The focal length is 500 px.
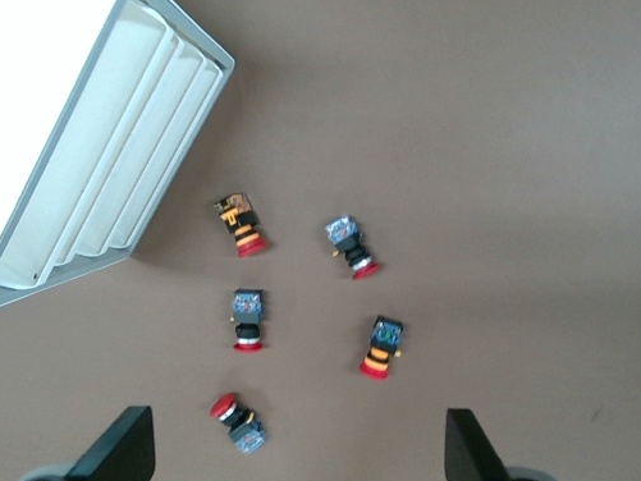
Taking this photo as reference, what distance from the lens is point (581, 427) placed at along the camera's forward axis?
2.123ft

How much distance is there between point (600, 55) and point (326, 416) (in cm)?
57.1

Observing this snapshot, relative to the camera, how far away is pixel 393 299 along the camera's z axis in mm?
641

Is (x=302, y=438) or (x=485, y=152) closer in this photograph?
(x=485, y=152)

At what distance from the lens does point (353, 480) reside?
67.9 centimetres

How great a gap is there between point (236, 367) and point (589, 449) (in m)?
0.489

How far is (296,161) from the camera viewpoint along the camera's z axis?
62.6 cm

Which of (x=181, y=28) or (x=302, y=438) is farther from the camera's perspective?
(x=302, y=438)

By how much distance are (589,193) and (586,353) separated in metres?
0.208

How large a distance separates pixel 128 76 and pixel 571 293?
562 millimetres

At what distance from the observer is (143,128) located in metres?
0.500

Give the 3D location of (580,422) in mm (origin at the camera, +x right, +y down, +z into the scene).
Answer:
(347, 244, 646)

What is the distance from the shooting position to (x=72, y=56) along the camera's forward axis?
343mm

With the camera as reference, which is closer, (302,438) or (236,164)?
(236,164)

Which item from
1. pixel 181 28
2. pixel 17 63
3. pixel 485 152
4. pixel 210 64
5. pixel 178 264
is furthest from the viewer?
pixel 178 264

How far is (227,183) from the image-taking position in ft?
2.086

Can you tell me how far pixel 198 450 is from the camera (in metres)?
0.688

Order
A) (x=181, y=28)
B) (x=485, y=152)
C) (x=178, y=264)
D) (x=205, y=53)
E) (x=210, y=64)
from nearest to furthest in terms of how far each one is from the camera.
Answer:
1. (x=181, y=28)
2. (x=205, y=53)
3. (x=210, y=64)
4. (x=485, y=152)
5. (x=178, y=264)

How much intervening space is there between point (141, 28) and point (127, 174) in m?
0.179

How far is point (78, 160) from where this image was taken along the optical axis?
1.316 ft

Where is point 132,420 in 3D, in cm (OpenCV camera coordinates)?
(-5.3, 5.0, 13.9)

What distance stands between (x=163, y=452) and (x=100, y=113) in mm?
500

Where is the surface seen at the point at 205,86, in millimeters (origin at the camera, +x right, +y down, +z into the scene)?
(-134, -180, 583)
